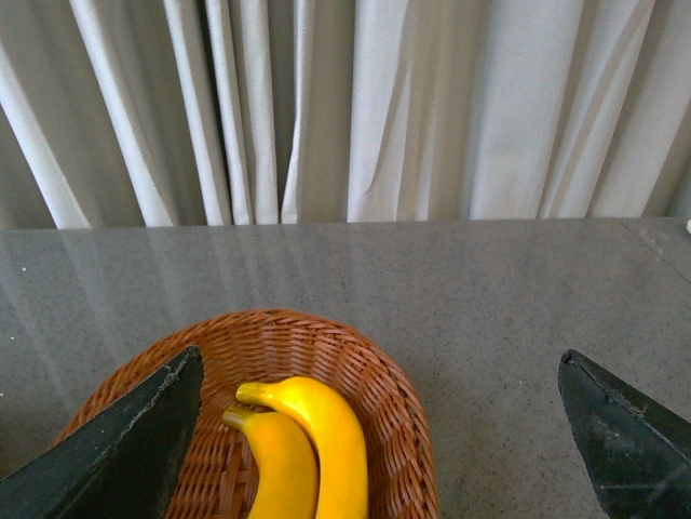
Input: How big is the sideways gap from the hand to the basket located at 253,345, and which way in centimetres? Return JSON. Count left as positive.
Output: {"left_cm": 8.9}
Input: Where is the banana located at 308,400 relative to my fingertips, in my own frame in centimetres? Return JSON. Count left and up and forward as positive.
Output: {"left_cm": 3.6, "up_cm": -17.9, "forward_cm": 15.2}
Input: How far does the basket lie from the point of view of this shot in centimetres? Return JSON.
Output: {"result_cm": 37.5}
